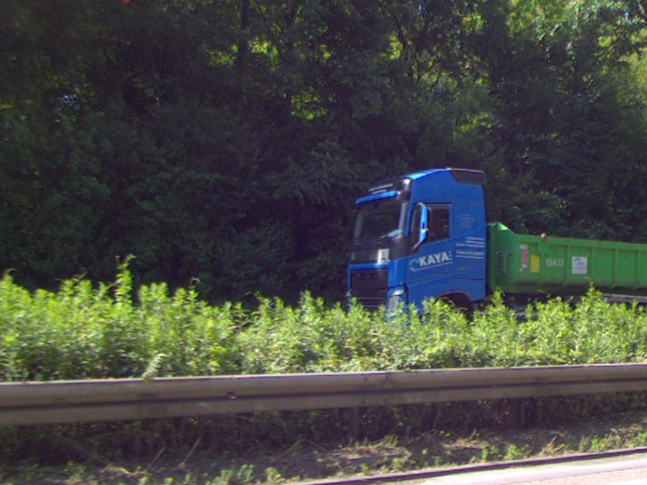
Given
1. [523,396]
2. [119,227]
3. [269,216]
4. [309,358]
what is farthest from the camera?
[269,216]

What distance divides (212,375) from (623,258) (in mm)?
14517

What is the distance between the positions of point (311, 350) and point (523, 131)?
24.9m

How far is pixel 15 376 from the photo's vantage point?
6.43 meters

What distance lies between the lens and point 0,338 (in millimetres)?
6617

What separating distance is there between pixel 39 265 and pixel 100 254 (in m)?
1.64

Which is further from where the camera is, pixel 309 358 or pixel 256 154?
pixel 256 154

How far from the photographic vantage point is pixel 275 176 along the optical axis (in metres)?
25.3

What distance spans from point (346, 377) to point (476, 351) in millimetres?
1719

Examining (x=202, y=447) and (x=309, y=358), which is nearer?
(x=202, y=447)

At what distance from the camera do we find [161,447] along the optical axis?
277 inches

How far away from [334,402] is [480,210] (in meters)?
10.3

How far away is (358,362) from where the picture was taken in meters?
7.50

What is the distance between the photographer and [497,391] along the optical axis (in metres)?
7.80

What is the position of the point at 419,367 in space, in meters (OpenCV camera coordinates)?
(0.91, 1.13, 7.48)

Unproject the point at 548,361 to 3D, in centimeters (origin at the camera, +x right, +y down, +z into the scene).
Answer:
(243, 123, 843)

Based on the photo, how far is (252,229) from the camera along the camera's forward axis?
2473 cm

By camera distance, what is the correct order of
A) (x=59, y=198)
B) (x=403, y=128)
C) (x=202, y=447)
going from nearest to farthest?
(x=202, y=447), (x=59, y=198), (x=403, y=128)

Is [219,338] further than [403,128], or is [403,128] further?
[403,128]

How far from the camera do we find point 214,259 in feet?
81.9

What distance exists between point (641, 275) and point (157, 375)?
49.5 feet

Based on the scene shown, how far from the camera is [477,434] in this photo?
763 cm

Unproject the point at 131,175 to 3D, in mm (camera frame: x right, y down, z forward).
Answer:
(-5386, -1789, 23776)
